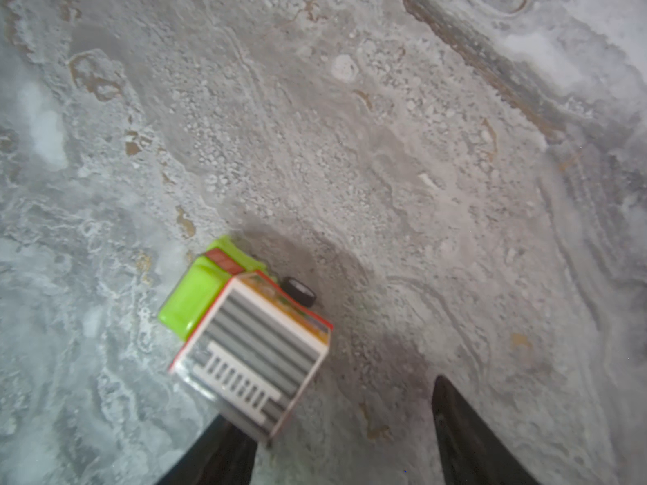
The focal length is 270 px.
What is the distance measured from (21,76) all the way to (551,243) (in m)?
0.212

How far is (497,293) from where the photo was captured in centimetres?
10.2

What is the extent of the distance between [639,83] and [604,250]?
0.068 metres

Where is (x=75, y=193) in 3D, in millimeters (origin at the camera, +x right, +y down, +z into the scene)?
(-91, -17, 108)

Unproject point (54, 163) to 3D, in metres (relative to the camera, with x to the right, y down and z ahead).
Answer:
(-0.099, -0.028, 0.109)

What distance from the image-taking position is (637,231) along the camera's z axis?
0.330ft

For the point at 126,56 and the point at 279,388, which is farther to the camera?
the point at 126,56

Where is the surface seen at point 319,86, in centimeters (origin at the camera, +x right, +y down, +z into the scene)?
(-0.1, -5.7, 10.8)

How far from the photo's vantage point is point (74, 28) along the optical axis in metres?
0.112

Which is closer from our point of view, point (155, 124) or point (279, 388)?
point (279, 388)

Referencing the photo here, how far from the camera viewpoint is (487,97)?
0.345ft

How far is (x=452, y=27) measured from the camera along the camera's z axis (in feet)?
0.351

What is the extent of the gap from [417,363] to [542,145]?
0.310 feet

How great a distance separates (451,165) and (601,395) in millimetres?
100

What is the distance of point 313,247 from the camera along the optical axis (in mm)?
105

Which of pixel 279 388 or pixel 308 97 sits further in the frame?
pixel 308 97

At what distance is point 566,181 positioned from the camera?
10.3 cm

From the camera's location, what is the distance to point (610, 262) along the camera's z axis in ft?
0.330

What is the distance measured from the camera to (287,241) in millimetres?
105

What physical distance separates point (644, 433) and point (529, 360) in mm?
51

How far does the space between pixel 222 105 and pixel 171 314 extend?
0.074 m
